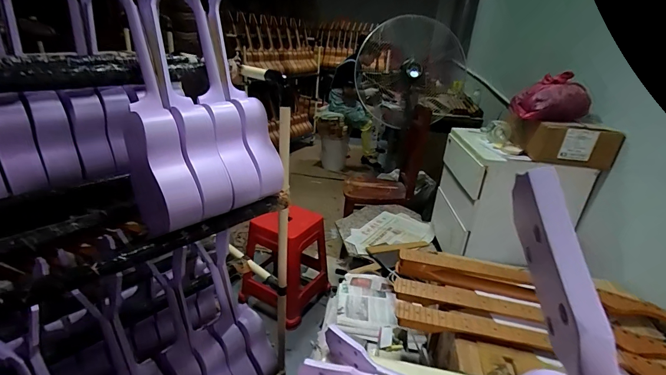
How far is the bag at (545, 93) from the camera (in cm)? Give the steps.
Edge pixels: (509, 101), (591, 101)
Actual size ≈ 26.4 cm
Size in pixels = 591 − 509 = 82 px
Focal length ≈ 350 px
Depth = focal length × actual size / size in pixels = 350 × 26.4 / 82 = 112.7 cm
